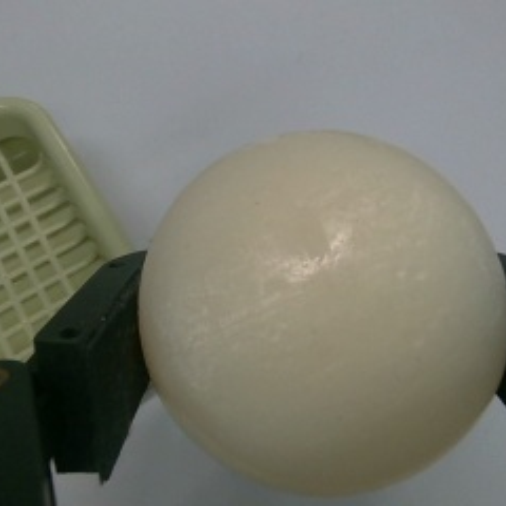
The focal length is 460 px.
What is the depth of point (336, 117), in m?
0.22
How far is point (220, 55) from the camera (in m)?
0.23
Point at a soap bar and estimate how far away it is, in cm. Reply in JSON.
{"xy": [323, 296], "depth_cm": 6.4}
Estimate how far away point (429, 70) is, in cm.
23.1
